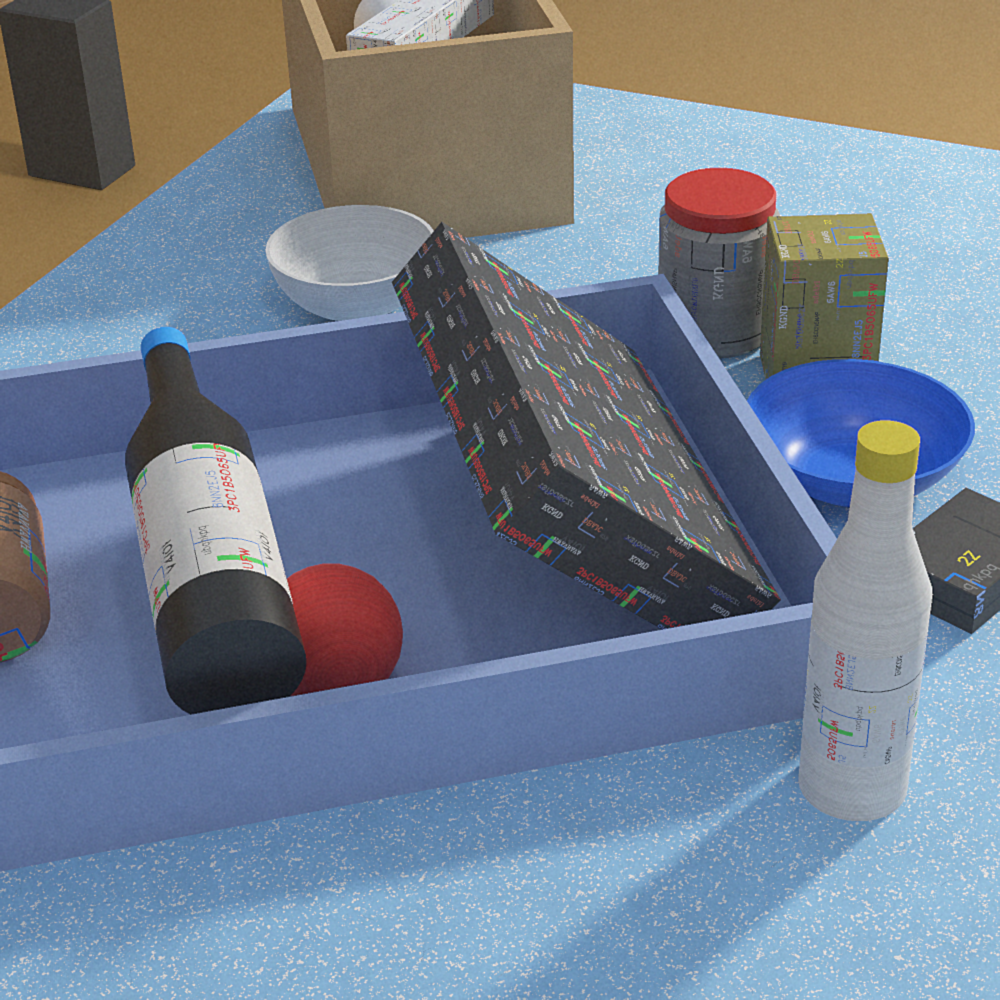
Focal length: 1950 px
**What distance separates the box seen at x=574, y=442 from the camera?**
1.11 meters

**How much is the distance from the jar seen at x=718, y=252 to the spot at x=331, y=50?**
0.36 meters

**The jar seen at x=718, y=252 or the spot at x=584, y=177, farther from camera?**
the spot at x=584, y=177

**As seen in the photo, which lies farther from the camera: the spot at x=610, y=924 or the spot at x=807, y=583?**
the spot at x=807, y=583

